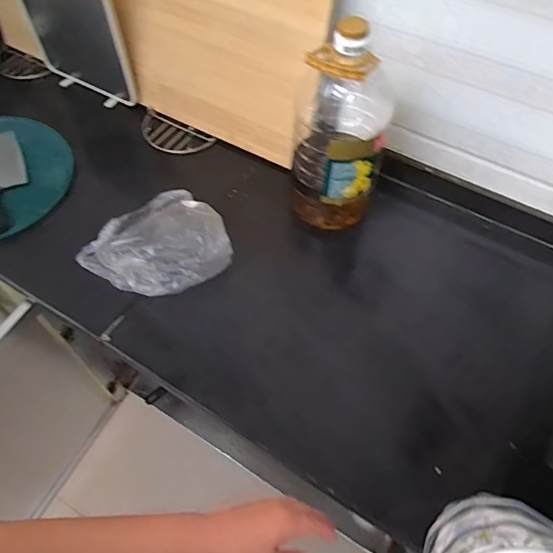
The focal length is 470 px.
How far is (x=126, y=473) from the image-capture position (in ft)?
4.217

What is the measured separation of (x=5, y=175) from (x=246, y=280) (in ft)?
1.688

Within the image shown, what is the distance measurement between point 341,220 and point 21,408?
795 mm

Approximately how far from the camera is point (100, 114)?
112.8cm

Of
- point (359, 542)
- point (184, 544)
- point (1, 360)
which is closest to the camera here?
point (184, 544)

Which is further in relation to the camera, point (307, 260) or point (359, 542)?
point (359, 542)

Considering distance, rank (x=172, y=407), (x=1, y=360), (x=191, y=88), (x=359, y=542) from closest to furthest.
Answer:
(x=1, y=360) → (x=191, y=88) → (x=359, y=542) → (x=172, y=407)

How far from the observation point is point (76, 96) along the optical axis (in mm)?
1174

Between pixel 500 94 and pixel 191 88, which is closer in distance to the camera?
pixel 500 94

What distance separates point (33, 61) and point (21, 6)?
148 millimetres

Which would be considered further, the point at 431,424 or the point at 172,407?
the point at 172,407

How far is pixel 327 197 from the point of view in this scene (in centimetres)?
81.6

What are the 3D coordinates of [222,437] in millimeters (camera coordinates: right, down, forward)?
(-149, 444, 1300)

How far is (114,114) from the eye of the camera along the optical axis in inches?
43.04

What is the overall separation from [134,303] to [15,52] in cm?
79.2

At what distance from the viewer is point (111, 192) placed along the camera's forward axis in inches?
38.26

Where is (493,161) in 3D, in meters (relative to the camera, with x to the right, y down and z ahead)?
(0.374, -0.197, 0.810)

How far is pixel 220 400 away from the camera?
2.603ft

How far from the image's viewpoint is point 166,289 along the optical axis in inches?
30.61

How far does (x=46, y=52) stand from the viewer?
1284 millimetres

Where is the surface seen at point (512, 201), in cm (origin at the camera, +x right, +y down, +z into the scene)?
(42.8, -13.7, 85.6)

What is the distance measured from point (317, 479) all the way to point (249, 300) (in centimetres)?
33.0

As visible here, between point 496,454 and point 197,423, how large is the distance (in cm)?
85.2
